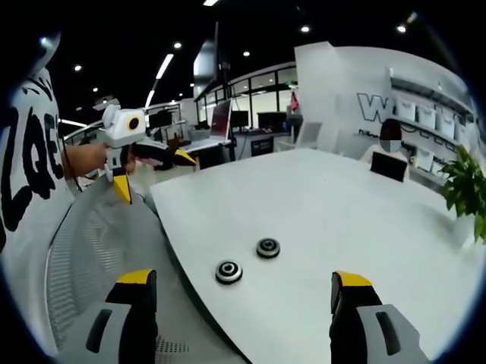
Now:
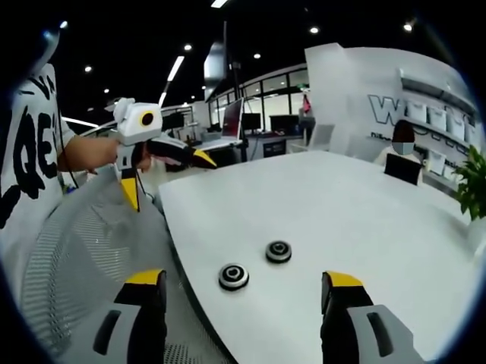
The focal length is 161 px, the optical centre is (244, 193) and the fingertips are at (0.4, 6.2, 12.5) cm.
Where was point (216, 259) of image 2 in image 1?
[210, 256]
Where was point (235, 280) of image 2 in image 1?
[230, 275]
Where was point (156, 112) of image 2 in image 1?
[141, 117]
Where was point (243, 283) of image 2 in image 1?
[237, 277]
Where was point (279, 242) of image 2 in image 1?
[269, 239]
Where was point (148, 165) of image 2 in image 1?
[133, 168]
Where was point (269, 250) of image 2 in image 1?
[260, 247]
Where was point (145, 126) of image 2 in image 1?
[131, 130]
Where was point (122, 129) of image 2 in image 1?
[111, 133]
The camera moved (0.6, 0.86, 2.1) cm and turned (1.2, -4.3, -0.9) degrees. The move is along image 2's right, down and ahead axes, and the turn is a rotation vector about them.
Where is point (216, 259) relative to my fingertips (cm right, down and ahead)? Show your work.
Match in image 1: (210, 256)
Lens distortion: small
Corrected for the turn = (210, 256) rotated by (-1.2, 4.3, 0.9) degrees = (221, 259)
Disparity in x = 221 - 216 = 5 px, too small to triangulate
Estimated depth: about 25.4 cm
Right of the camera: about -4.7 cm
Down from the camera: about 11.3 cm
Offset = (right, down, depth) - fingertips = (-4.7, 11.3, 25.4) - (0.4, 6.2, 12.5) = (-5.1, 5.1, 12.9) cm
Between the fingers? no
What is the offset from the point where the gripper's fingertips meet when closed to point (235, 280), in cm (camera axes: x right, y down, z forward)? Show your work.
Match in image 1: (230, 275)
Lens distortion: too large to triangulate
Estimated depth: about 19.4 cm
Right of the camera: about -1.1 cm
Down from the camera: about 11.8 cm
Offset = (right, down, depth) - fingertips = (-1.1, 11.8, 19.4) - (0.4, 6.2, 12.5) = (-1.5, 5.6, 6.9) cm
Between the fingers? no
